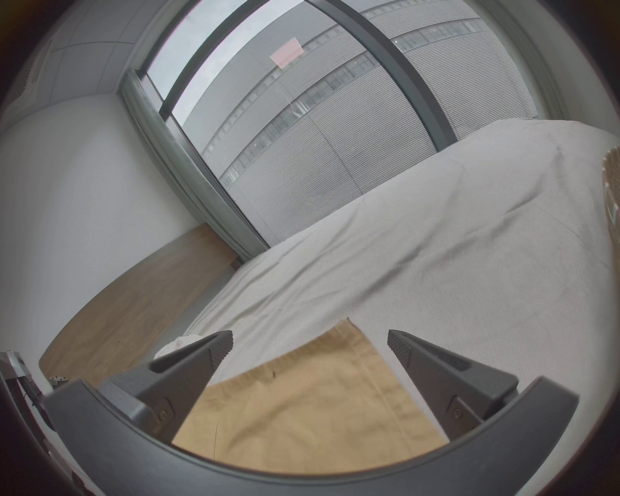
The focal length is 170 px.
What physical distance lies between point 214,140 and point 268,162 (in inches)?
19.95

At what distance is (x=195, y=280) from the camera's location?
3.116ft

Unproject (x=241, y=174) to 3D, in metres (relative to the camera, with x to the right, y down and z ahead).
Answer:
(-0.493, -0.546, 1.114)

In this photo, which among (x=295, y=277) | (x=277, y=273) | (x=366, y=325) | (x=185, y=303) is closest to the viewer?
(x=366, y=325)

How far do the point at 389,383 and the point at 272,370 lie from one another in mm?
172

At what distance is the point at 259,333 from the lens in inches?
13.41

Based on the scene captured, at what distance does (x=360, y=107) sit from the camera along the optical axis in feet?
2.46

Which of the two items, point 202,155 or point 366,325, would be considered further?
point 202,155

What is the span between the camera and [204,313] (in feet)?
2.65

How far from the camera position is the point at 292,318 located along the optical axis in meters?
0.31

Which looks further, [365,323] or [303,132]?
[303,132]

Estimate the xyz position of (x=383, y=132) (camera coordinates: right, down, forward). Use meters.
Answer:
(0.422, -0.661, 0.785)

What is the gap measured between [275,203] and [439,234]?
3.500ft

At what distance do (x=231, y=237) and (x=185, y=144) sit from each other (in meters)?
0.89

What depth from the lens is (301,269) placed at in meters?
0.47

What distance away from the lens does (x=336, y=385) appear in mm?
151

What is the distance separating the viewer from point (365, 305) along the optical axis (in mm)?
228

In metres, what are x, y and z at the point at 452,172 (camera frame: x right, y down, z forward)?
(0.426, -0.226, 0.374)

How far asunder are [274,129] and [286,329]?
1.12m

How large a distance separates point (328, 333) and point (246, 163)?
121.0 cm

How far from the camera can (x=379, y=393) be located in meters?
0.12

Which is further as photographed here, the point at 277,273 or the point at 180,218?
the point at 180,218

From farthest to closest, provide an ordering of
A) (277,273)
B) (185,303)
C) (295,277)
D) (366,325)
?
1. (185,303)
2. (277,273)
3. (295,277)
4. (366,325)
